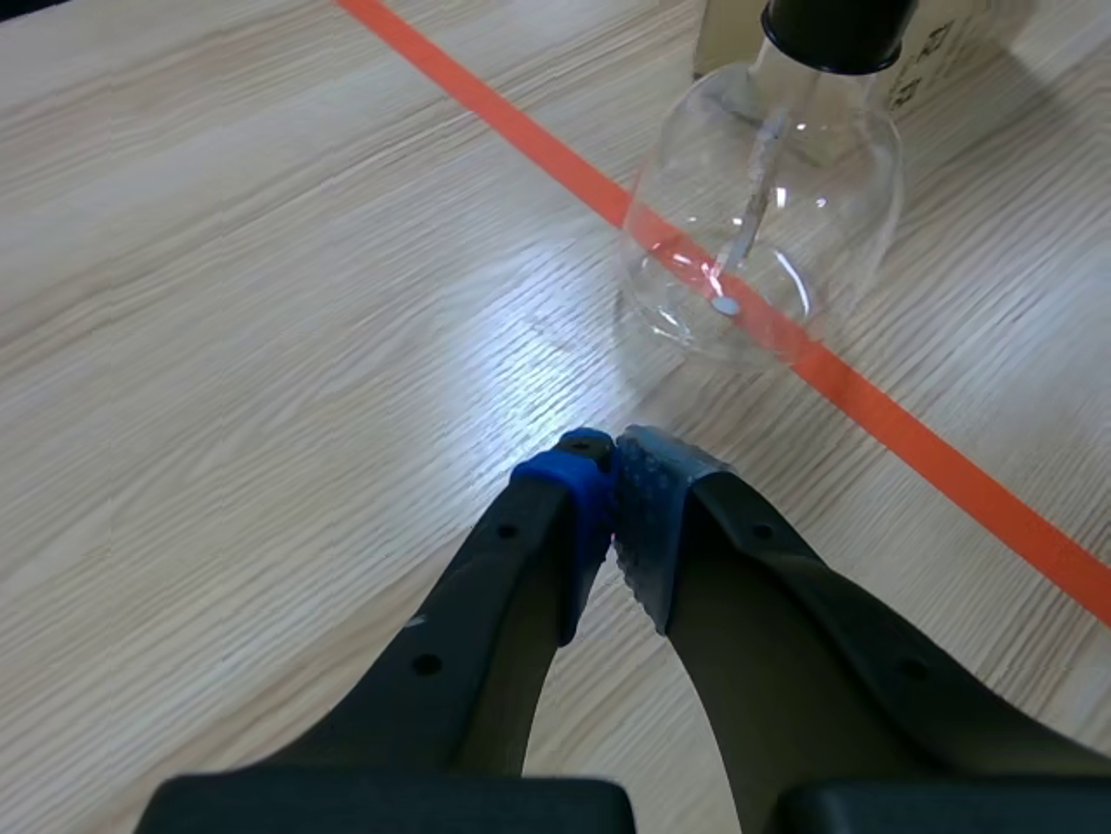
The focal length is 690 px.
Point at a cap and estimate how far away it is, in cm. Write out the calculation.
Position in the image: (835, 35)
Opposite edges: (768, 37), (900, 37)
Size in pixels = 900 - 768 = 132 px
Physical size ≈ 3.4 cm
Distance = focal length * physical size / size in pixels = 690 * 3.4 / 132 = 17.8 cm
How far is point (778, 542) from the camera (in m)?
0.089
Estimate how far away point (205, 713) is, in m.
0.203
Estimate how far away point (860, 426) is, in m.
0.265
